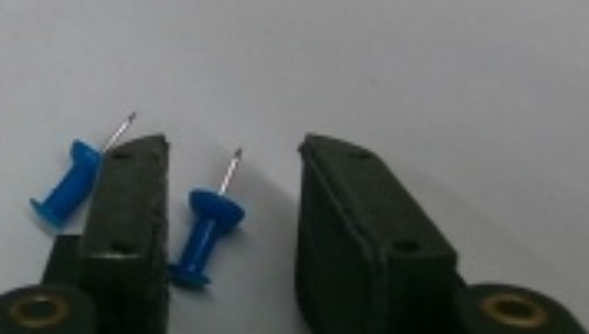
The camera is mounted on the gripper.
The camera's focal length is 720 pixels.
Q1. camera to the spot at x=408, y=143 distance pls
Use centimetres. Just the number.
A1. 12.5

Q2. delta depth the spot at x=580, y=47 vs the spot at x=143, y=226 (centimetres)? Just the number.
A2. 6.6

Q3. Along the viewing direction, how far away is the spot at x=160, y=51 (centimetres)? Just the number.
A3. 12.6

